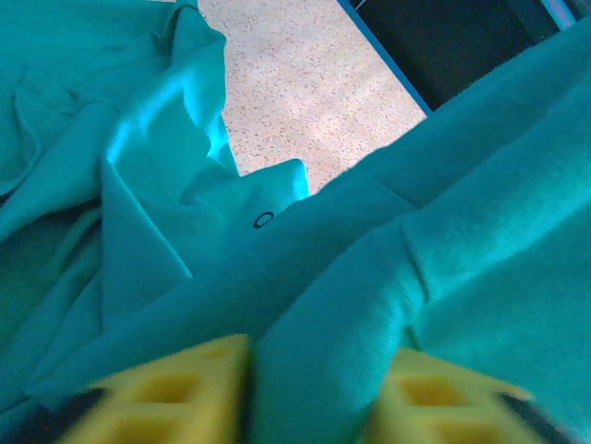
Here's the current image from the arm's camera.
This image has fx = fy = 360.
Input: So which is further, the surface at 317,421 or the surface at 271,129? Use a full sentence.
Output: Of the surface at 317,421 and the surface at 271,129, the more remote from the camera is the surface at 271,129.
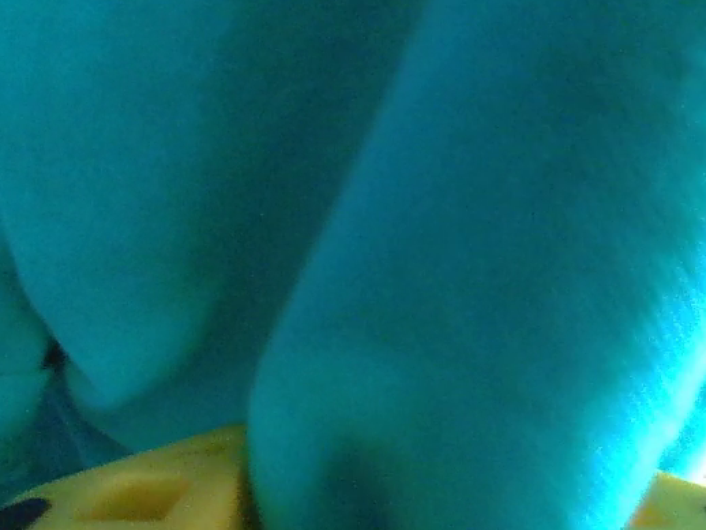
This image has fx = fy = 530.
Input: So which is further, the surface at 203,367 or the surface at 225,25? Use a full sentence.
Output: Of the surface at 203,367 and the surface at 225,25, the more remote from the camera is the surface at 203,367.
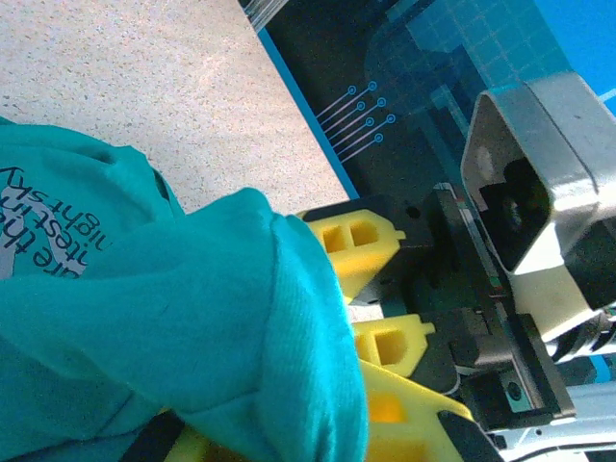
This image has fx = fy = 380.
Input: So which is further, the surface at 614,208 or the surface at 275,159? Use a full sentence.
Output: Of the surface at 614,208 and the surface at 275,159, the more remote from the camera is the surface at 275,159.
